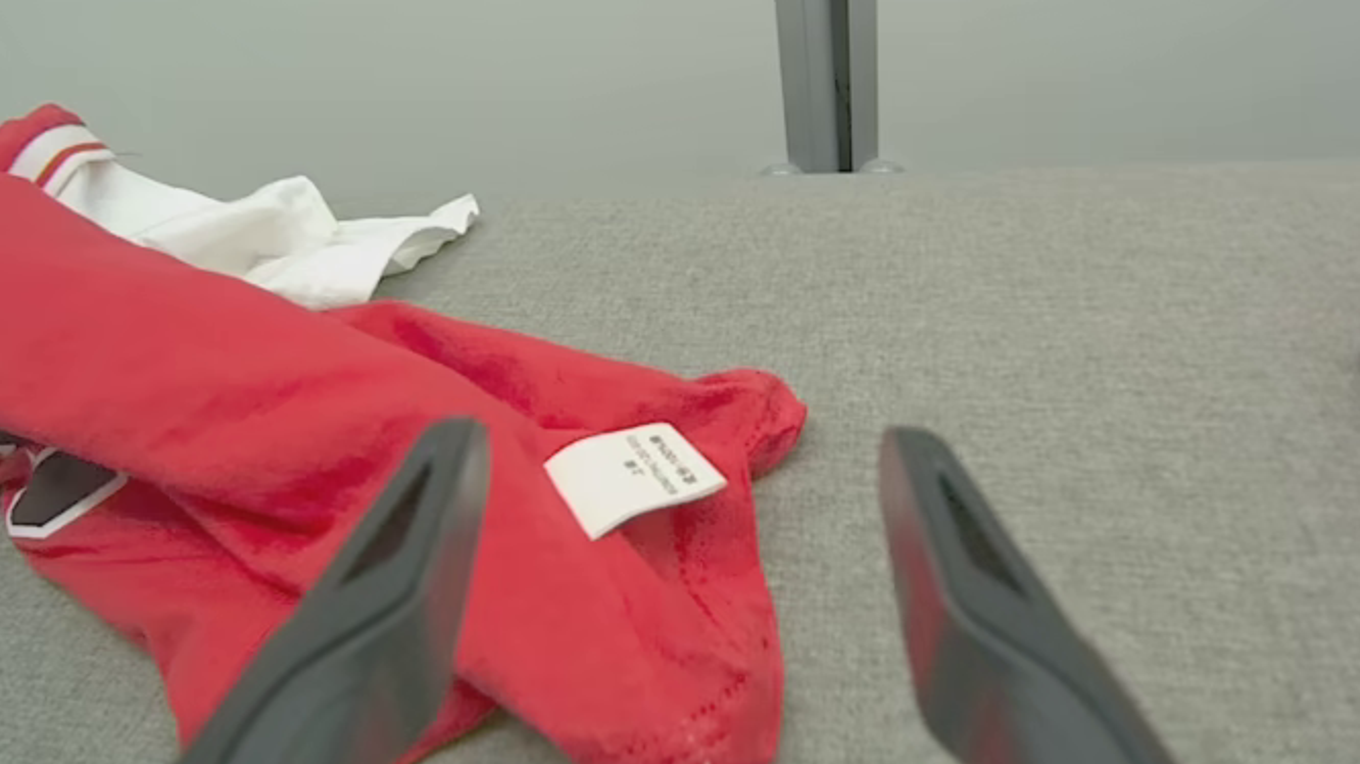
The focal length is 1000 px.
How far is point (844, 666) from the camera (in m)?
0.192
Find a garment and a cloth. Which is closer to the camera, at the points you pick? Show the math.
Garment: pixel (184, 417), depth ≈ 22.2 cm
Cloth: pixel (266, 240), depth ≈ 35.2 cm
Depths: 22.2 < 35.2
Answer: garment
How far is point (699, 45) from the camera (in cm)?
67.4
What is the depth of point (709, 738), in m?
0.162
